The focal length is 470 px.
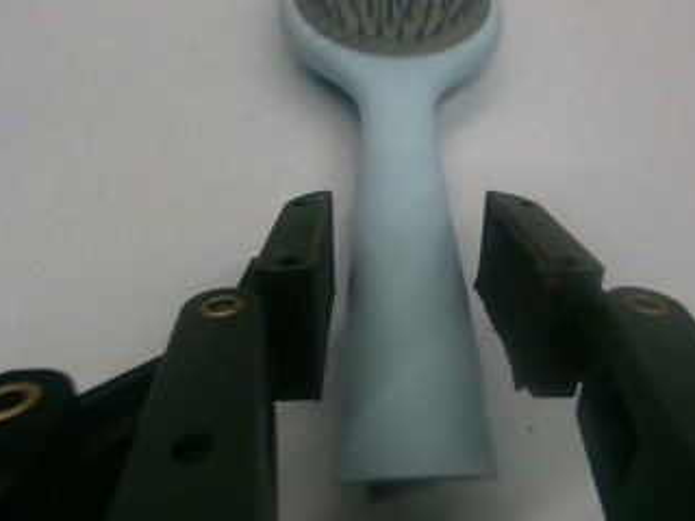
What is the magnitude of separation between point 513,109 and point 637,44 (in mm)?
60

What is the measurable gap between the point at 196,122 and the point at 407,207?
83 millimetres

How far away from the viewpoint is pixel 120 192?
141 mm

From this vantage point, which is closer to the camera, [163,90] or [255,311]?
[255,311]

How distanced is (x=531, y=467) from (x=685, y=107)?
12.9 centimetres

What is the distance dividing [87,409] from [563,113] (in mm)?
150

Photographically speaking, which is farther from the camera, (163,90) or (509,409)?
(163,90)

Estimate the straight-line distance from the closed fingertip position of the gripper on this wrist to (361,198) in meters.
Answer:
0.01

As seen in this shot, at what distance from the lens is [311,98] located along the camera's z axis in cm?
15.5

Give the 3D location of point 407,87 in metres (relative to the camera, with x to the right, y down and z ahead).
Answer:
(0.016, -0.046, 0.124)

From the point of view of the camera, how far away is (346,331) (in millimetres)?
99

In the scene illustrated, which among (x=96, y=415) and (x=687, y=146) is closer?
(x=96, y=415)

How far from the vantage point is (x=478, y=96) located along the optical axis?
15.4 centimetres

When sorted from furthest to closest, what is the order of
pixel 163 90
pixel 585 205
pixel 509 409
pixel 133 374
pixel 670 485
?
1. pixel 163 90
2. pixel 585 205
3. pixel 509 409
4. pixel 133 374
5. pixel 670 485

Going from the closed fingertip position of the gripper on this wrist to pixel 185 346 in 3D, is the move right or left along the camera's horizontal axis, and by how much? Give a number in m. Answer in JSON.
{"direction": "left", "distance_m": 0.036}

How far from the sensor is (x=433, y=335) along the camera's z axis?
9.1cm

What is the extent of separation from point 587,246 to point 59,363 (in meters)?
0.14

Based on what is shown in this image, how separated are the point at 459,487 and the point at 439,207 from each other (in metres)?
0.06

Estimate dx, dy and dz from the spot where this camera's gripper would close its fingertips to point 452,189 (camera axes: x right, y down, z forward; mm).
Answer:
(17, -16, 29)

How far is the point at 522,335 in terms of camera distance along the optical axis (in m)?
0.09

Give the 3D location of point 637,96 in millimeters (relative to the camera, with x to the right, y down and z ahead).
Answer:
(98, -55, 151)

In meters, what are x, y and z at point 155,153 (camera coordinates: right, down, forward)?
(-0.058, -0.032, 0.147)

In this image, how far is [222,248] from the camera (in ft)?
0.43

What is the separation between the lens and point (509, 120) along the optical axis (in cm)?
14.8

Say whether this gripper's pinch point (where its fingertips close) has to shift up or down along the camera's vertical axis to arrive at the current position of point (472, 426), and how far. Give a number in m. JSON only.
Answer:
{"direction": "down", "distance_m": 0.035}

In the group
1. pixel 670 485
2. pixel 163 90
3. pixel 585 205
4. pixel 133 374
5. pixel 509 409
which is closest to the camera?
pixel 670 485

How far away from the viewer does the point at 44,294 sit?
0.13 meters
